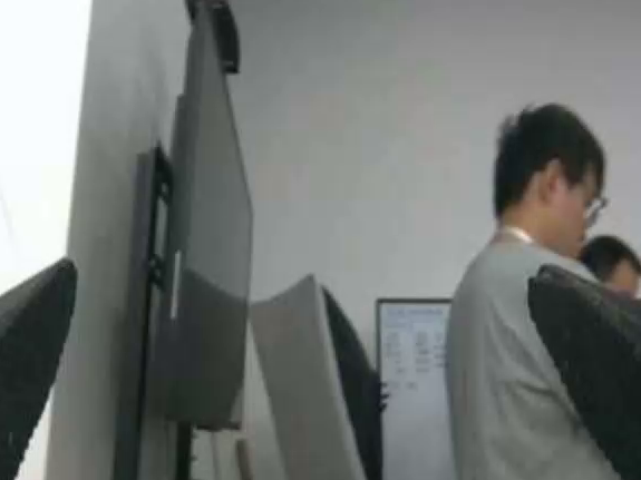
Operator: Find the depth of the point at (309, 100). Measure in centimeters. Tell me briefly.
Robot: Looks like 365.0 cm.
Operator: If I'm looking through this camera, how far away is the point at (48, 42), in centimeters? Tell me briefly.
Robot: About 96.4 cm from the camera.
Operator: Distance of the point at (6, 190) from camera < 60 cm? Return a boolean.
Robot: false
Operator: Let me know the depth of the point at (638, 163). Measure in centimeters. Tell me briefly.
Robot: 355.8 cm from the camera.
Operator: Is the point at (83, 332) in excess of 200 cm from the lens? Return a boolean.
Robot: false
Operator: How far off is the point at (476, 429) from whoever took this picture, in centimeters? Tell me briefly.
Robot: The depth is 110.6 cm.
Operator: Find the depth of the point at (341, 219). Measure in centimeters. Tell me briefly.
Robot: Close to 347.8 cm.
